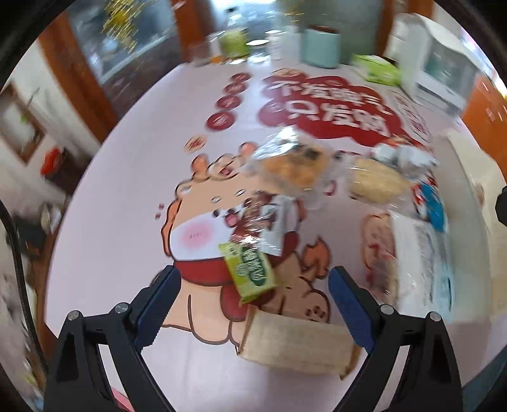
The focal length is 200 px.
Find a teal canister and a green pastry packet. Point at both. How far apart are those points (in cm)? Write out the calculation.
Teal canister: pixel (323, 53), depth: about 38.0 cm
Green pastry packet: pixel (250, 271), depth: about 18.6 cm
Gap in the image plane: about 54.6 cm
Depth gap = 38.0 - 18.6 = 19.4 cm
Total distance = sqrt(gap in the image plane^2 + depth gap^2) = sqrt(54.6^2 + 19.4^2) = 57.9 cm
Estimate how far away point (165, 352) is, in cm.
16.4
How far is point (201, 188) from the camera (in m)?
0.255
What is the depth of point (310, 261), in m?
0.200
